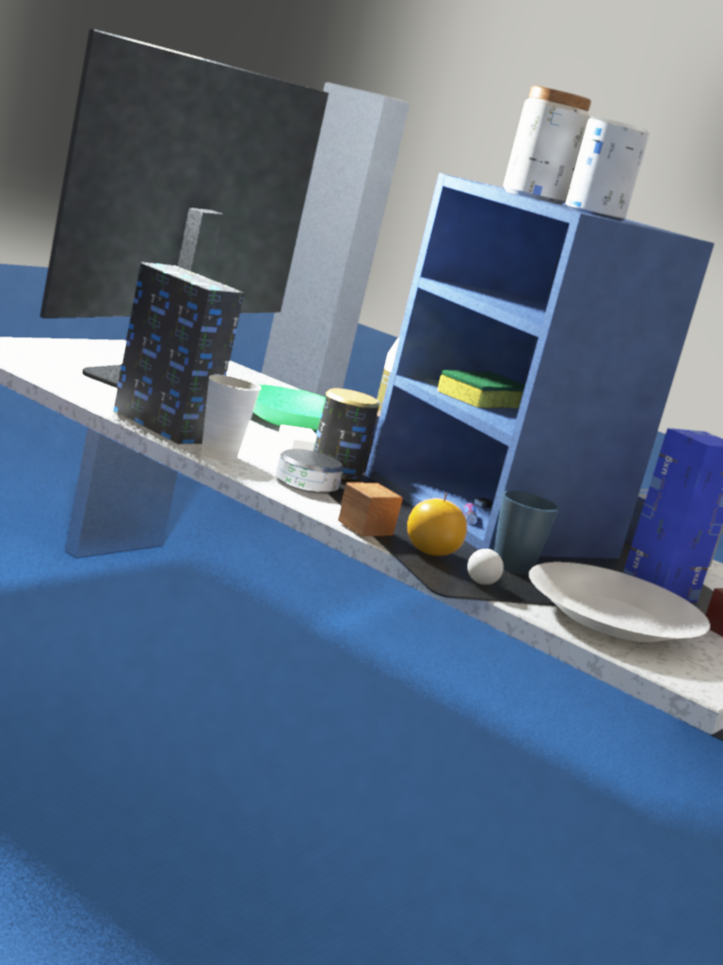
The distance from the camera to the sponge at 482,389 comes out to 1.70m.
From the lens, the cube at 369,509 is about 1.56m away.
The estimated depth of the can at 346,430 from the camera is 1.76m.
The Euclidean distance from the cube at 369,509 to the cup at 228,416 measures 0.27m.
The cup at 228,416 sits 1.73m from the camera.
